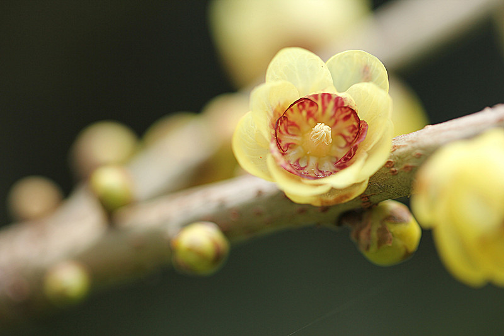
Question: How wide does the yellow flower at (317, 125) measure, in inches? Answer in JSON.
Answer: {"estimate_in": 0.8}

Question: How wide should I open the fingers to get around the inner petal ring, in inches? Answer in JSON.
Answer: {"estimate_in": 0.4}

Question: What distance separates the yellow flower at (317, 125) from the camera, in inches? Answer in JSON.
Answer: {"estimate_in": 3.4}

